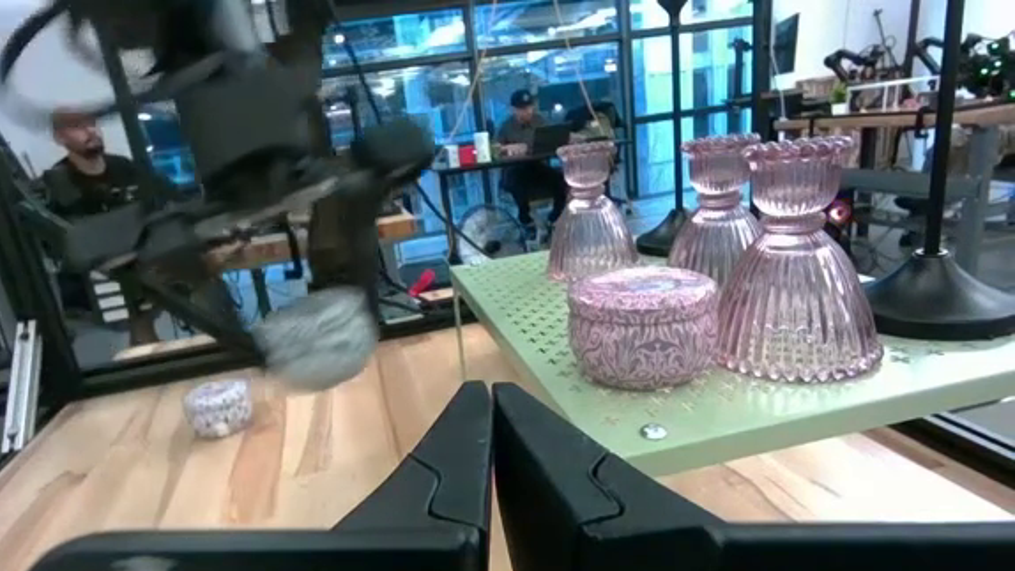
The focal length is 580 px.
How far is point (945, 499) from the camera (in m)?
0.346
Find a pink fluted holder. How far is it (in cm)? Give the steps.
Location: (796, 336)
Opposite edges: (774, 143), (802, 380)
Apparent size = sqrt((802 - 774)^2 + (380 - 143)^2) = 239 px
Actual size: about 9.7 cm
Depth = focal length * actual size / apparent size = 580 * 9.7 / 239 = 23.5 cm
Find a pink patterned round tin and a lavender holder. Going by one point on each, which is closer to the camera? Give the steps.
Pink patterned round tin: at (644, 308), depth: about 22.6 cm
Lavender holder: at (220, 403), depth: about 54.1 cm
Comparison: 22.6 < 54.1
Closer: pink patterned round tin
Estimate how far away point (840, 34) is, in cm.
347.8
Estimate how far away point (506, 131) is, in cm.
395.4
